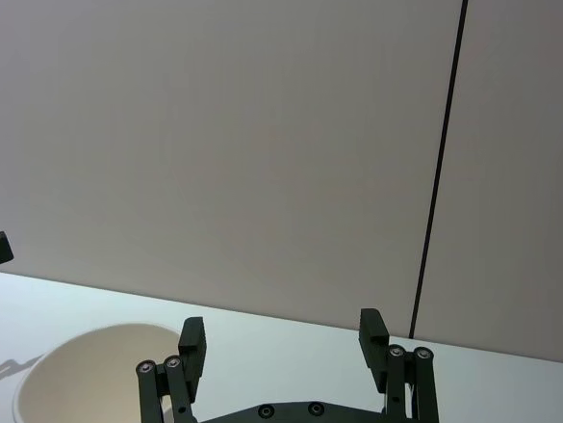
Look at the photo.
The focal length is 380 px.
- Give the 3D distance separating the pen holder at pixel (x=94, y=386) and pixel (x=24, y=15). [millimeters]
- approx. 383 mm
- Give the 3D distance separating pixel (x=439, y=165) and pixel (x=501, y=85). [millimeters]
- approx. 79 mm
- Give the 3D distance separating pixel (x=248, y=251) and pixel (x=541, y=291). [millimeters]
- approx. 292 mm
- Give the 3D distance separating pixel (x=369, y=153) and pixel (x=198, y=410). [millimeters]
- approx. 276 mm
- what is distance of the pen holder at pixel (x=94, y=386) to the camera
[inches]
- approx. 8.9 in
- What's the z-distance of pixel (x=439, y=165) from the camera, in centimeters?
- approx. 34.5 cm
